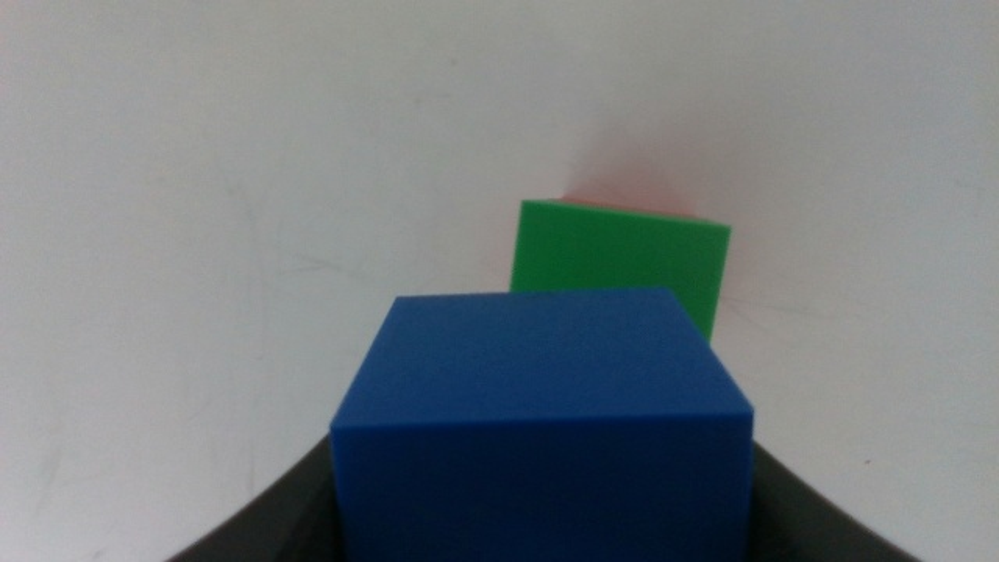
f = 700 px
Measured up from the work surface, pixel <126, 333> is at 0 millimeters.
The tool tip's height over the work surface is 145 millimeters.
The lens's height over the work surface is 260 millimeters.
